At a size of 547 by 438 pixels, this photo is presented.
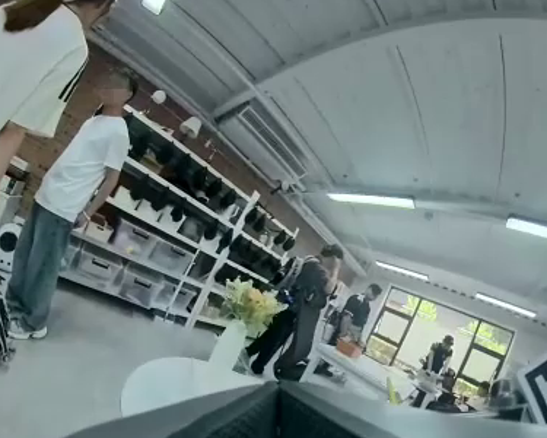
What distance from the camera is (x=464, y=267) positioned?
323.0 cm

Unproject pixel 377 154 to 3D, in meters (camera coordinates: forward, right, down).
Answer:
(2.496, 1.197, -0.798)

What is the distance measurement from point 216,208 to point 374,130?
1.991 meters

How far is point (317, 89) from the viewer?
2145 millimetres

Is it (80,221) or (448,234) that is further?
(448,234)

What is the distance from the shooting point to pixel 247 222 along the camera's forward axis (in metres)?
2.948

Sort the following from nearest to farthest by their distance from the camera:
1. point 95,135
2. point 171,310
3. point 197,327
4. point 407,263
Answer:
point 95,135
point 171,310
point 197,327
point 407,263

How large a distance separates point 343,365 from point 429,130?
213.7cm

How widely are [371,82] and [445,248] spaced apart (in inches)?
117.97

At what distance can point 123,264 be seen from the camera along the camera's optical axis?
196.5 centimetres

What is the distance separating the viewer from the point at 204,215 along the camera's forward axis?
263.6cm

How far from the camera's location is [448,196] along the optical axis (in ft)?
7.520

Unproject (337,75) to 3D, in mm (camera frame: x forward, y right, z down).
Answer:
(1879, 562, -1321)

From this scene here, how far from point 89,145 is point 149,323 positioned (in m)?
1.814

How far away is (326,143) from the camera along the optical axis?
283.1 centimetres

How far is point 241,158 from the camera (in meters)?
3.430

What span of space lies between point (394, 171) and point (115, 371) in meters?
3.351

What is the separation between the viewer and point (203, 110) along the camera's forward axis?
290.7cm

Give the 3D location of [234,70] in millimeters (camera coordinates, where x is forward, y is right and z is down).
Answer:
(2034, -370, -1456)

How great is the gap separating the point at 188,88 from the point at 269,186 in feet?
6.360

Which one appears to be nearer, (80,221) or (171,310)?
(80,221)

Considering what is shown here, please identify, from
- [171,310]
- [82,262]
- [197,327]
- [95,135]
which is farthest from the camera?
[197,327]

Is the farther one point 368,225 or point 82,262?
point 368,225
